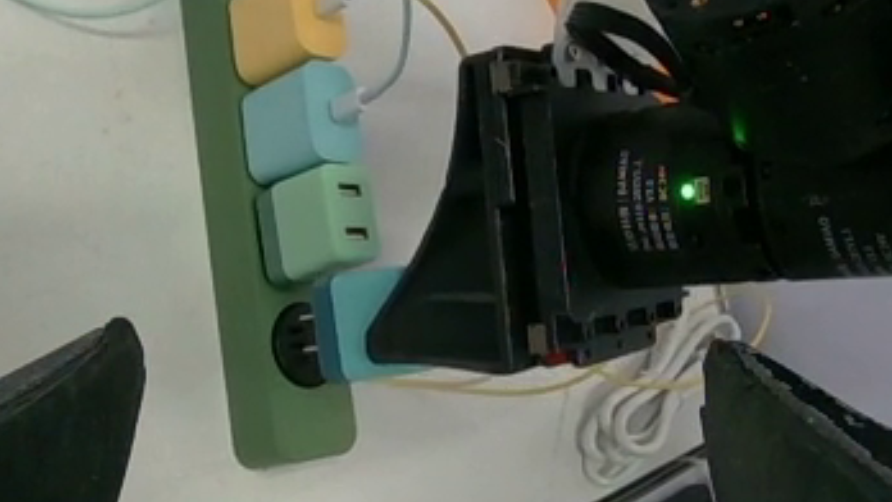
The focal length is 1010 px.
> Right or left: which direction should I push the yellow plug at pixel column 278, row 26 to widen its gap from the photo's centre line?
left
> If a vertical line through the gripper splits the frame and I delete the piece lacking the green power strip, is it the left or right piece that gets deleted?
right
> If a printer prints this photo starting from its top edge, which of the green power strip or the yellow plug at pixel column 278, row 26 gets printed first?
the yellow plug
